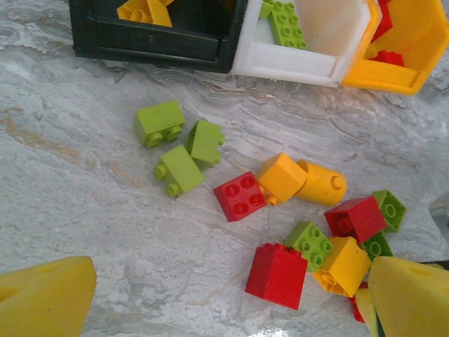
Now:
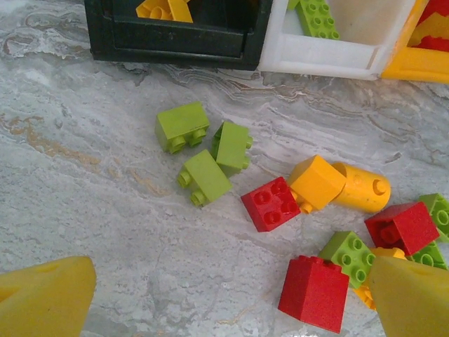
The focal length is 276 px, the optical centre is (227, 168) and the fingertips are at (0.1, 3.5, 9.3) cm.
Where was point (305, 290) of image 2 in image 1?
[268, 273]
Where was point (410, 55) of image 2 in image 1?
[367, 66]
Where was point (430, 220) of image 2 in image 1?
[379, 212]
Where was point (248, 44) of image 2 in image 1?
[222, 49]
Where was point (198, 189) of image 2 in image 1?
[173, 181]
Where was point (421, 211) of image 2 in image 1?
[372, 205]
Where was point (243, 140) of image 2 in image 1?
[216, 137]
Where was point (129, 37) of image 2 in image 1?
[111, 37]
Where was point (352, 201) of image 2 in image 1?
[313, 194]
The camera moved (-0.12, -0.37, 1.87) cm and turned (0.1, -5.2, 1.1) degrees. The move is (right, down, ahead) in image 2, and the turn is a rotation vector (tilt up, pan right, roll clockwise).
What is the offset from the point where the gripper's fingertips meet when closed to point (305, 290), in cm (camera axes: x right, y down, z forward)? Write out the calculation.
Same point in image 1: (268, 273)
Lens distortion: small
Without the rotation = (268, 273) rotated by (-0.1, 5.2, -1.1) degrees = (296, 274)
Shift in y = 274 - 290 = -16 px
Pixels from centre = 274 - 168 = 106 px
Depth = (focal length * move down - pixels from centre * move ahead) / shift = (276 * (-0.37) - 106 * 1.87) / (-16) = (-102.12 - 198.22) / (-16) = -300.34 / (-16) = 18.8 cm
Right of the camera = (x - centre x) * depth / focal length = (305 - 227) * 18.8 / 276 = 5.3 cm
Down from the camera = (y - centre y) * depth / focal length = (290 - 168) * 18.8 / 276 = 8.3 cm
Offset = (right, down, depth) - fingertips = (5.3, 8.3, 18.8) - (0.1, 3.5, 9.3) = (5.2, 4.8, 9.5) cm
Would the fingertips close on that exact spot? no
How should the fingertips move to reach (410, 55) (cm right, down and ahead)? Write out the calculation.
Same point in image 1: (367, 66)
Lens distortion: small, but the parallax is too slight for a reliable depth
Depth ≈ 24.7 cm
Right of the camera ≈ 16.6 cm
Down from the camera ≈ -10.3 cm
Offset = (right, down, depth) - fingertips = (16.6, -10.3, 24.7) - (0.1, 3.5, 9.3) = (16.5, -13.8, 15.4) cm
Would the fingertips close on that exact spot? no
